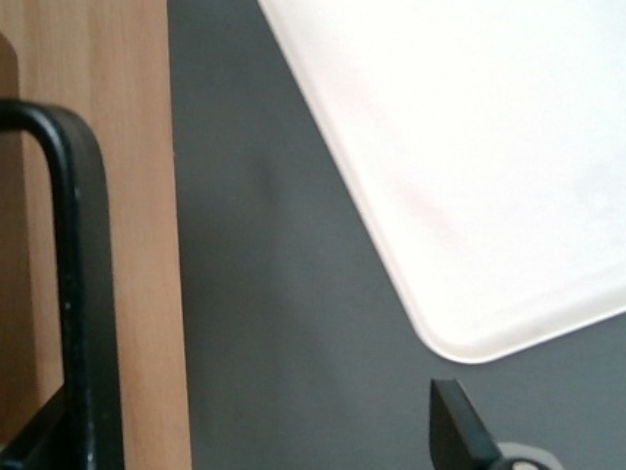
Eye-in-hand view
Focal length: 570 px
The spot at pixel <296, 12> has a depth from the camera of 38.1 cm.
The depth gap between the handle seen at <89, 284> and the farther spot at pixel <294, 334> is 29.6 cm.
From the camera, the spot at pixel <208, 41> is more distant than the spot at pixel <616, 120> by 5.8 cm.
